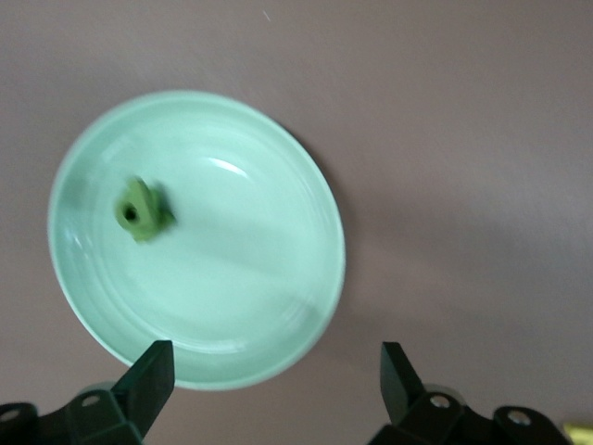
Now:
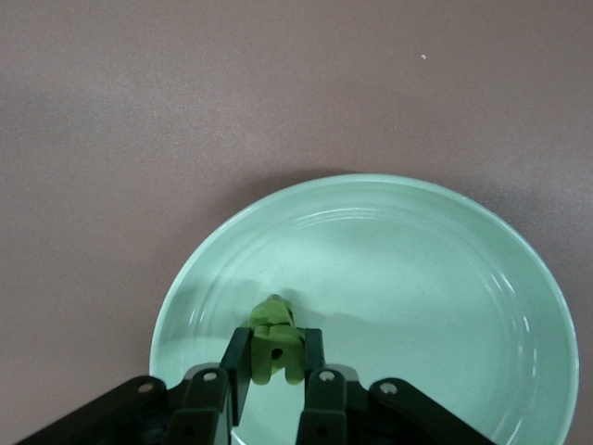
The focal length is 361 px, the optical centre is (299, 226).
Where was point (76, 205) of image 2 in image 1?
[18, 102]
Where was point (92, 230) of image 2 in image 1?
[28, 122]
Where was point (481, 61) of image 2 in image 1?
[308, 23]
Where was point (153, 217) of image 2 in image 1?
[71, 117]
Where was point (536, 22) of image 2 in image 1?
out of view
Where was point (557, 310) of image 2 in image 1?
[331, 209]
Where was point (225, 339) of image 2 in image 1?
[113, 212]
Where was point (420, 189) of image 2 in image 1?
[235, 107]
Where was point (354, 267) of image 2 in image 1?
[206, 169]
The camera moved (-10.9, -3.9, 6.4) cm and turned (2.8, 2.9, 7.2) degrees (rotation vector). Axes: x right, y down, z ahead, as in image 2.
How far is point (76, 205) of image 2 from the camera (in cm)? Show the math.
Match in image 1: (18, 102)
Lens distortion: small
Without the rotation = (18, 102) rotated by (-2.8, -2.9, -7.2) degrees = (-21, 155)
Shift in x = -21 − 76 = -97 px
Pixels from centre = -21 − 299 = -320 px
Depth = (focal length × move right − pixels from centre × move ahead) ÷ shift = (361 × (-10.9) − (-320) × 6.4) ÷ (-97) = (-3934.9 − (-2048)) ÷ (-97) = -1886.9 ÷ (-97) = 19.5 cm
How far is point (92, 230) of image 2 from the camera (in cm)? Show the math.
Match in image 1: (28, 122)
Lens distortion: small
Without the rotation = (28, 122) rotated by (-2.8, -2.9, -7.2) degrees = (-9, 174)
Shift in x = -9 − 92 = -101 px
Pixels from centre = -9 − 299 = -308 px
Depth = (focal length × move right − pixels from centre × move ahead) ÷ shift = (361 × (-10.9) − (-308) × 6.4) ÷ (-101) = (-3934.9 − (-1971.2)) ÷ (-101) = -1963.7 ÷ (-101) = 19.4 cm
